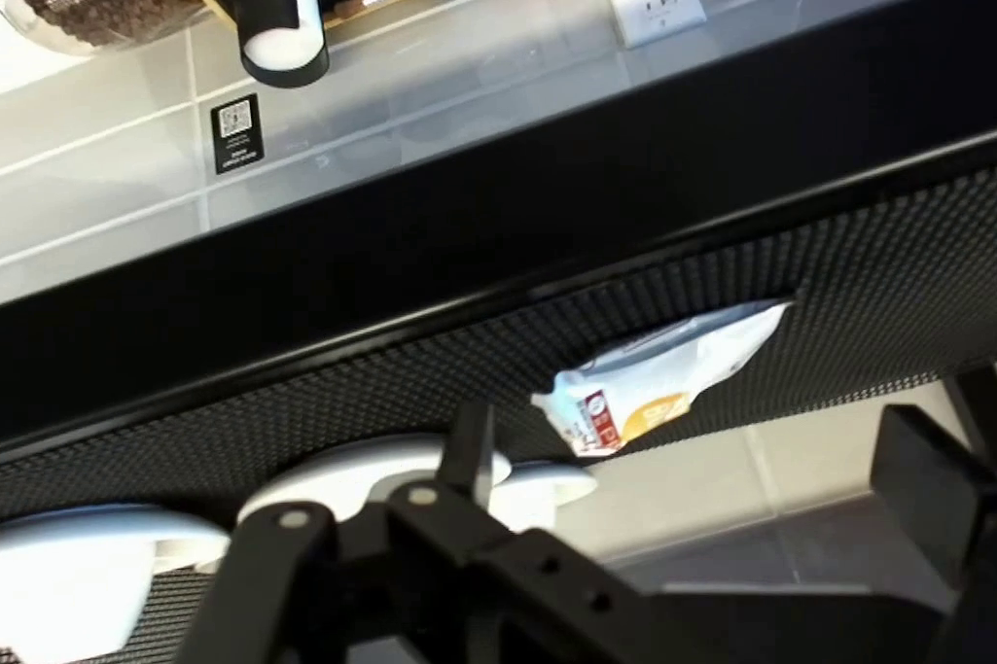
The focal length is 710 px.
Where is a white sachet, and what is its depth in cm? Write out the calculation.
Location: (673, 375)
Opposite edges: (552, 427), (776, 329)
Apparent span = sqrt((776 - 552)^2 + (427 - 329)^2) = 244 px
Physical span: about 8.1 cm
Distance = focal length * physical span / apparent span = 710 * 8.1 / 244 = 23.6 cm
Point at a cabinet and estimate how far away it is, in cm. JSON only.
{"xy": [504, 209], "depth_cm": 19.5}
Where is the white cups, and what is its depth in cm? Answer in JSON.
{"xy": [79, 602], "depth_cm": 28.3}
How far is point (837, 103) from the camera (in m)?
0.181
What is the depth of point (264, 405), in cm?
22.3
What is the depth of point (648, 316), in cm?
22.8
